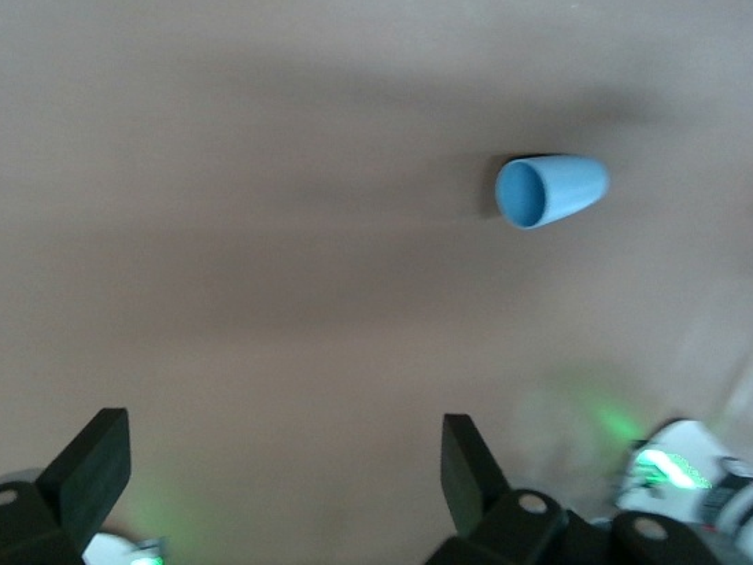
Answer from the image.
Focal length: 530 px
From this photo, how wide is the light-blue cup?
1: 0.069 m 2: 0.333 m 3: 0.117 m 4: 0.197 m
=> 1: 0.069 m
Along whichever side is longest, how long is the light-blue cup?
1: 0.128 m 2: 0.521 m 3: 0.063 m 4: 0.258 m
=> 1: 0.128 m
What's the z-distance of the light-blue cup from the camera?
1: 0.302 m 2: 0.561 m
=> 2: 0.561 m
